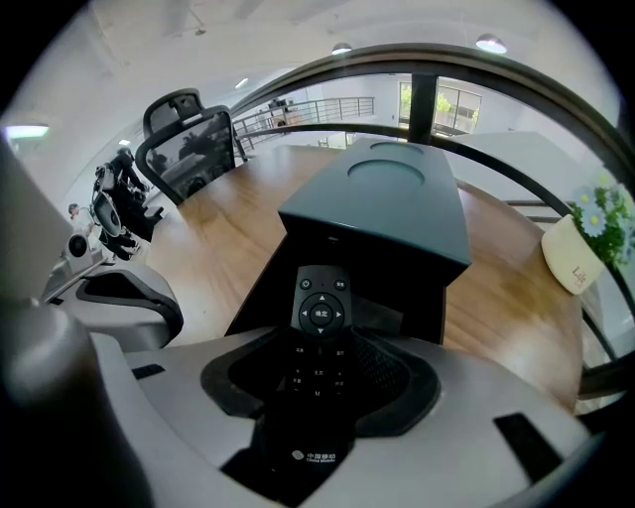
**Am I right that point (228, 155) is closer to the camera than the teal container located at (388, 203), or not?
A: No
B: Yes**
A

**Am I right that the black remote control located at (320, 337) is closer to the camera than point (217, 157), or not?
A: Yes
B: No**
A

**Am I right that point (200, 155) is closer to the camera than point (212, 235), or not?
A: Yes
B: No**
B

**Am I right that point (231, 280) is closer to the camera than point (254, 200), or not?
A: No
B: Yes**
B

